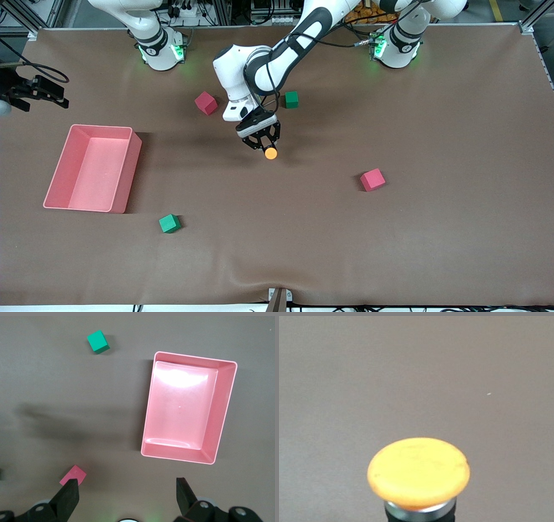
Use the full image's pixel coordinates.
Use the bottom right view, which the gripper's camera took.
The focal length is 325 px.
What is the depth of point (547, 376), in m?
0.36
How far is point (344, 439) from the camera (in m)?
0.36
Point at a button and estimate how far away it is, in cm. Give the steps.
Position in the image: (419, 488)
Opposite edges: (371, 487), (465, 457)
Apparent size = sqrt((465 - 371)^2 + (487 - 457)^2) = 99 px
Actual size ≈ 3.7 cm
Distance from the camera = focal length * actual size / apparent size = 325 * 3.7 / 99 = 12.1 cm
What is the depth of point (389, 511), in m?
0.12
